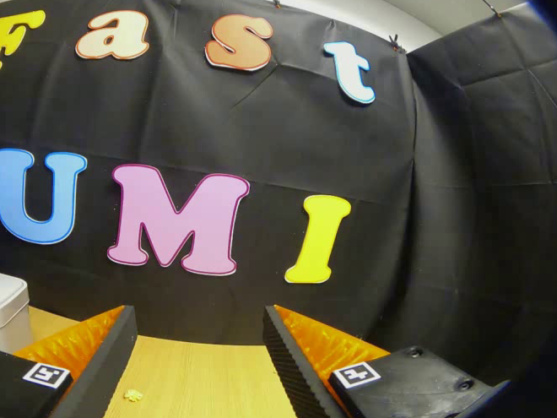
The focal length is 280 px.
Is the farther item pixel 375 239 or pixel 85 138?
pixel 375 239

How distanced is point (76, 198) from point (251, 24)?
32.29 inches

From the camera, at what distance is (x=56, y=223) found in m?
0.534

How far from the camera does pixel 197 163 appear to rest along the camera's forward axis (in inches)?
24.88

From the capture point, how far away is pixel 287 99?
715mm

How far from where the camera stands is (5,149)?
43.2 centimetres

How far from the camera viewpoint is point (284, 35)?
0.724 meters

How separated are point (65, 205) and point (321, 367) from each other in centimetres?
72.5

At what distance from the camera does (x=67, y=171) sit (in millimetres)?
526

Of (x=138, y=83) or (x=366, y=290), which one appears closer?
(x=138, y=83)

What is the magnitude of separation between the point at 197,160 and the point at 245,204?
175 mm

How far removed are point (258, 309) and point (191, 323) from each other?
20.5 cm

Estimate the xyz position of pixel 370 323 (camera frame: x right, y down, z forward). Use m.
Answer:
(0.377, 0.471, 0.899)

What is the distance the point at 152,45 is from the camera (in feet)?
1.883

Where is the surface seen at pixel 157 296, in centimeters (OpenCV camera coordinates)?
(-31.7, 28.5, 65.8)

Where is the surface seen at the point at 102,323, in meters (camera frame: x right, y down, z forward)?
(-0.083, 0.070, 0.104)

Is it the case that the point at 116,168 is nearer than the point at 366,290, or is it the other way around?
the point at 116,168

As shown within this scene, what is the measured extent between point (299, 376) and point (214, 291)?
0.668 meters

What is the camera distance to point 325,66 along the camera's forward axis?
0.759m

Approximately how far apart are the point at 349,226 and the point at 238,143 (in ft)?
1.389

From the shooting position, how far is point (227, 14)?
0.663 metres
